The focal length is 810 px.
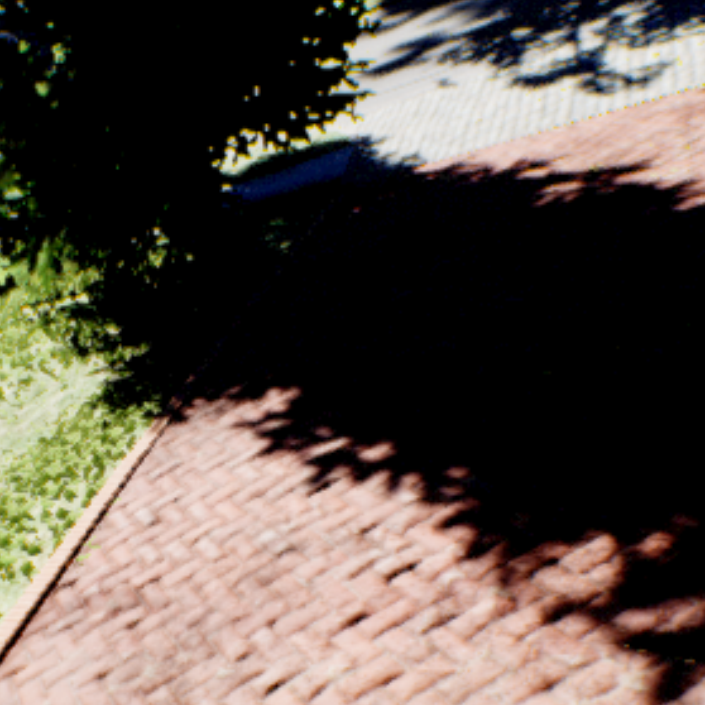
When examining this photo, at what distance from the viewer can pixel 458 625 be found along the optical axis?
13.8ft

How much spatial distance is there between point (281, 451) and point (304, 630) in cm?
209

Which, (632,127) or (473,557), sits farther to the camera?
(632,127)

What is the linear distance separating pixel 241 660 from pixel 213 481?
208 centimetres

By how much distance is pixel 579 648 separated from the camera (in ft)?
12.8

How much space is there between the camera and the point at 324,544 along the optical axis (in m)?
5.10

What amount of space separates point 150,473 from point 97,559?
111 centimetres

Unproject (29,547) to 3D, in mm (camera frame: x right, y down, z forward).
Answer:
(-2623, 1574, 6031)

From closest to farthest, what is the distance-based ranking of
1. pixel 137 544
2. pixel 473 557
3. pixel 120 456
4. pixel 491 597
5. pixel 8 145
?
pixel 491 597 < pixel 473 557 < pixel 137 544 < pixel 120 456 < pixel 8 145

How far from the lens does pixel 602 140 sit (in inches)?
442

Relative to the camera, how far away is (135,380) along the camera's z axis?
345 inches

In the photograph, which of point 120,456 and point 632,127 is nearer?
point 120,456

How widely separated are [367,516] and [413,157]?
913 centimetres

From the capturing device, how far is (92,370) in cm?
946

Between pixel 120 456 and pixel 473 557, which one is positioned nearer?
pixel 473 557

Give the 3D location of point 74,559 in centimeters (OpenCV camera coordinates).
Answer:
(-212, 158, 573)

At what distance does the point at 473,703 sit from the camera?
3.72 meters

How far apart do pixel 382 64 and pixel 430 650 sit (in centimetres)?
1672

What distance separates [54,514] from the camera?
661cm

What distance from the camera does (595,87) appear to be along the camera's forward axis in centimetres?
1313

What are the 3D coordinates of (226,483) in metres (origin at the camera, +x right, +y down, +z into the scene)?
(-1.00, 1.04, 6.12)

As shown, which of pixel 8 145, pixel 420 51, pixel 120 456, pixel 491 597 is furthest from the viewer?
pixel 420 51

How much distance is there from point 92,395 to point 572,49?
33.1 feet
